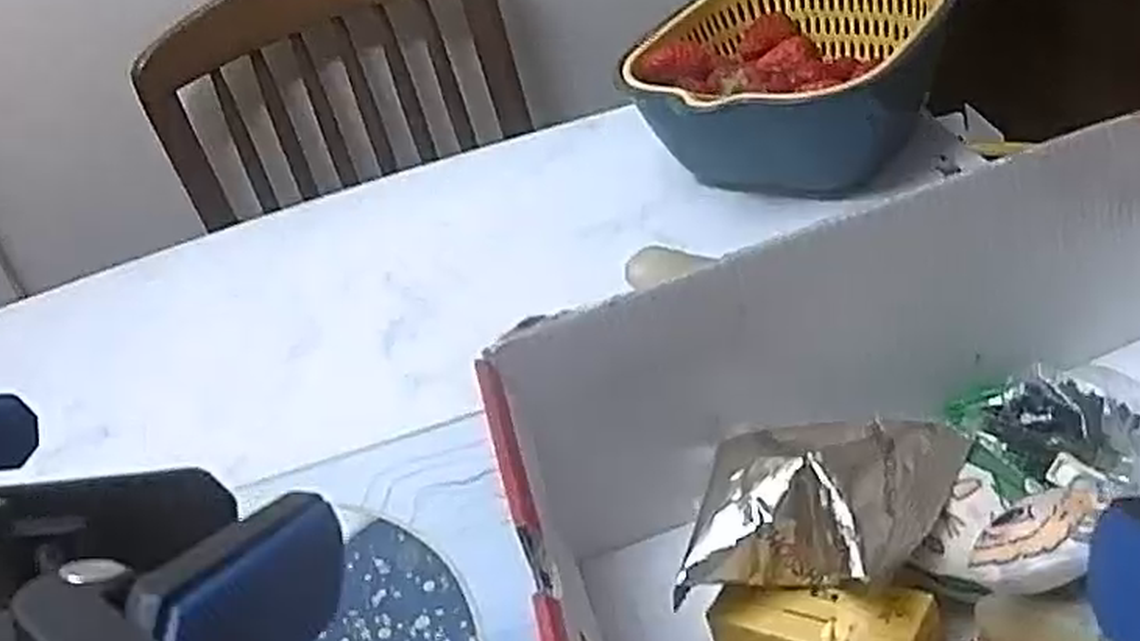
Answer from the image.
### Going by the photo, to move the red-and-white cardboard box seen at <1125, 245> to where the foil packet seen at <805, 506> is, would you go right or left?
left

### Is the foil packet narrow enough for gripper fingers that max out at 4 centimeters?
No.

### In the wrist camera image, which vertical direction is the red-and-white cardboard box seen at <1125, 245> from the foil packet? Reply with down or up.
up

